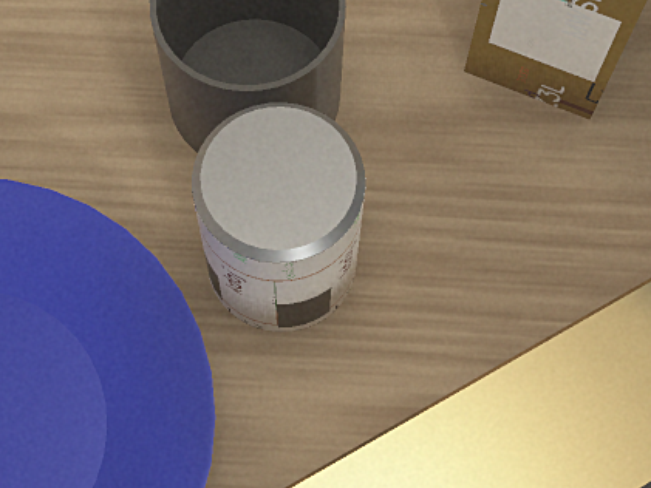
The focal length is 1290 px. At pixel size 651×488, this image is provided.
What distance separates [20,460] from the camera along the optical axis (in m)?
0.607

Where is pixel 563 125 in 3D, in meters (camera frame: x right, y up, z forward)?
(0.125, 0.062, 0.678)

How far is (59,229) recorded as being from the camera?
634mm

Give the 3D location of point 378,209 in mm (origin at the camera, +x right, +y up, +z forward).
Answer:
(27, 18, 659)

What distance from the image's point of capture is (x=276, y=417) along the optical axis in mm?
621

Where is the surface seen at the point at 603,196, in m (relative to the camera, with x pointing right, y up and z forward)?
(0.144, 0.024, 0.664)

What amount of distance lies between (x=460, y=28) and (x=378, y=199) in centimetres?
11.1

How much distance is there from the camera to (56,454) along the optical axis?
609 mm

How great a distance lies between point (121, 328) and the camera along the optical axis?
624 millimetres

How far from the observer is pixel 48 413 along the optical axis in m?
0.615

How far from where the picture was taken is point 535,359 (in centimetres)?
62.1

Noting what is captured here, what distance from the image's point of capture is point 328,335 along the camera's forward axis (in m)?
0.635

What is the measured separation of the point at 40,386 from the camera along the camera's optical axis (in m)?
0.620
